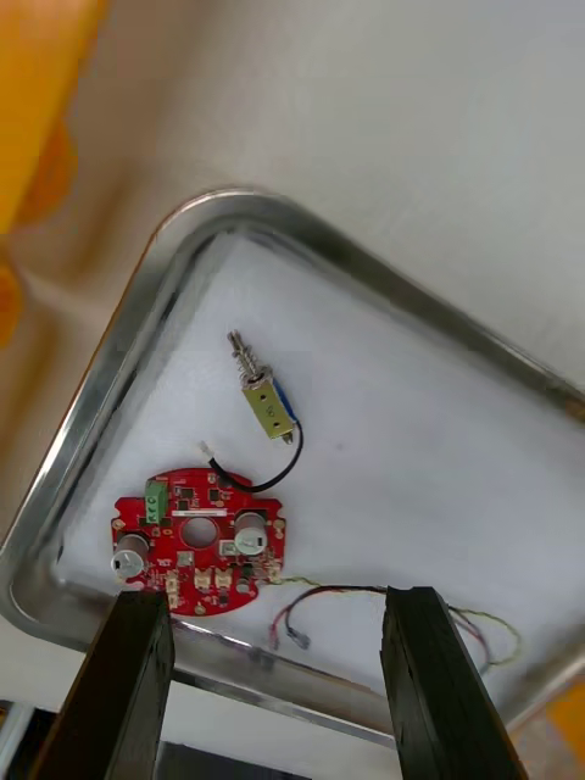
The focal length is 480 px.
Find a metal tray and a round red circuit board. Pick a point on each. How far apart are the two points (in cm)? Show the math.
Metal tray: pixel (183, 245), depth ≈ 17.5 cm
Round red circuit board: pixel (196, 542), depth ≈ 25.7 cm
Difference across the image ≈ 13.7 cm
Depth difference = 25.7 − 17.5 = 8.2 cm
Straight-line distance = √(difference across the image² + depth difference²) = √(13.7² + 8.2²) = 16.0 cm
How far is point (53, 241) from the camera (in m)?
0.196
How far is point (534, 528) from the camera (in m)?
0.279
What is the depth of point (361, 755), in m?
0.380
